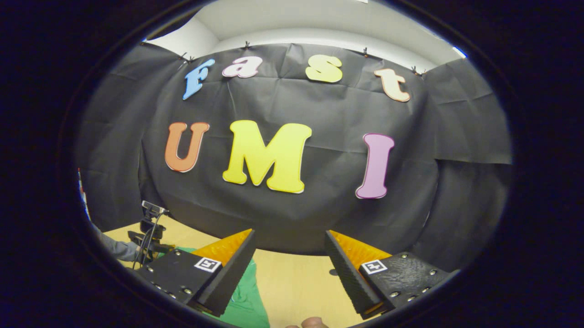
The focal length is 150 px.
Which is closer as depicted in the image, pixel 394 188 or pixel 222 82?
pixel 394 188

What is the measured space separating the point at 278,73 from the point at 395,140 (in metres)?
0.69

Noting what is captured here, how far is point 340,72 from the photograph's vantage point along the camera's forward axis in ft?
1.96

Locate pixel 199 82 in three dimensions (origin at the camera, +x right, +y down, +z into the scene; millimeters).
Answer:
(-584, -605, 613)

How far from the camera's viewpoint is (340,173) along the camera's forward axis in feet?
1.83

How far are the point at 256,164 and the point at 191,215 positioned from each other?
1.593 feet

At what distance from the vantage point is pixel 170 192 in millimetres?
581

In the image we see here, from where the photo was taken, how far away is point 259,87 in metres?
0.60

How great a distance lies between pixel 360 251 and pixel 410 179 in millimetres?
673

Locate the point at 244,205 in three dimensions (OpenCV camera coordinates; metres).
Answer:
(-0.207, 0.180, 0.579)

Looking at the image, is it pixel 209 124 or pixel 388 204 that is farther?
pixel 209 124

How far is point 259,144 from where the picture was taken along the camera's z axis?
1.951ft

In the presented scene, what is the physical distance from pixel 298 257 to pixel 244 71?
1.12m

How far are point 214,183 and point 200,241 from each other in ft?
1.13

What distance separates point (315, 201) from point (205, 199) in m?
0.51

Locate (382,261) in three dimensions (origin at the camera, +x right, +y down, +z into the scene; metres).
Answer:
(0.056, 0.067, 0.061)

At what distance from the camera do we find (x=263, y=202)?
22.67 inches

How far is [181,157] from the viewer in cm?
60.4

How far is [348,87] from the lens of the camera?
594mm

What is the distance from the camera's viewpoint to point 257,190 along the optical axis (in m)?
0.58
